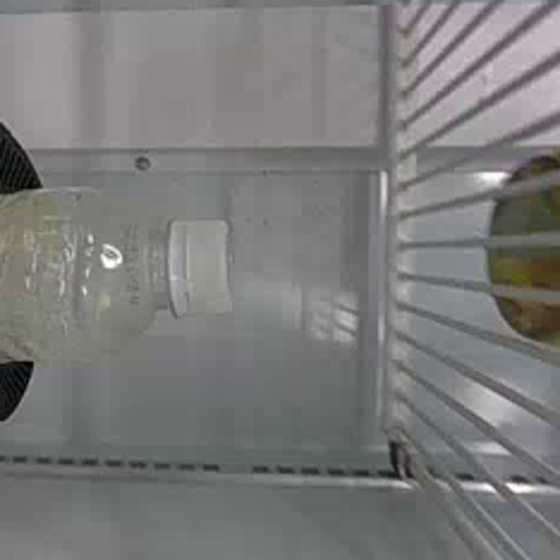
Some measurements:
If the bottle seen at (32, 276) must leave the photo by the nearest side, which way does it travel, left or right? Left
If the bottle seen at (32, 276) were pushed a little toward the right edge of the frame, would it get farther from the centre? No
